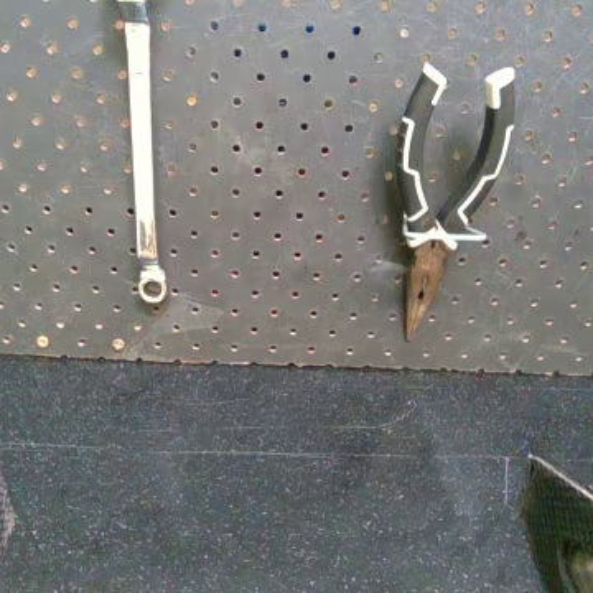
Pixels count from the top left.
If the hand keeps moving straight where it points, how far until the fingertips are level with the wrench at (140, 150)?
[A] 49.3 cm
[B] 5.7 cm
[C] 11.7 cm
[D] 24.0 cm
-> [D] 24.0 cm
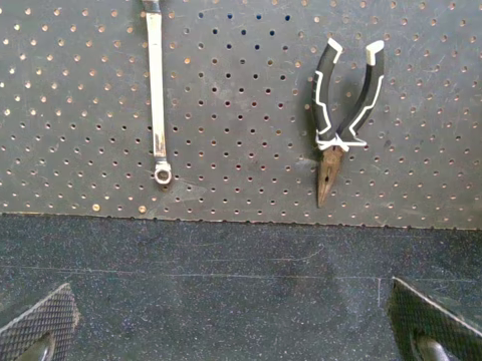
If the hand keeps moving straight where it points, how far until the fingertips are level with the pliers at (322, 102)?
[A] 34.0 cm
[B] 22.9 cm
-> [B] 22.9 cm
